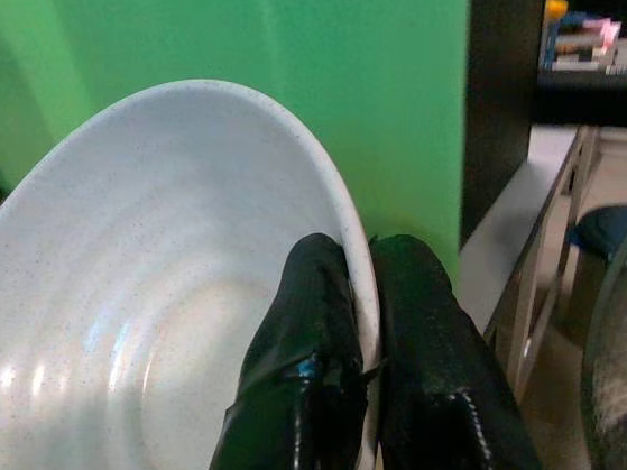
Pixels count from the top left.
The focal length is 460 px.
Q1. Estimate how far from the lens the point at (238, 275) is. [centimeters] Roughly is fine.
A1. Somewhere near 15 centimeters.

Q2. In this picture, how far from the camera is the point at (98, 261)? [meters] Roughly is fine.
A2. Estimated at 0.16 meters.

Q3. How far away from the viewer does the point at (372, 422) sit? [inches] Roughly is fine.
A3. 3 inches or so.

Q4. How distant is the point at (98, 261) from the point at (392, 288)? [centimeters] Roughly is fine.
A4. I get 13 centimeters.

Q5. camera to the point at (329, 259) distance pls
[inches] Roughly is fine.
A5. 3 inches, roughly.

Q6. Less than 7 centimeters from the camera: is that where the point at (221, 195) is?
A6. No.

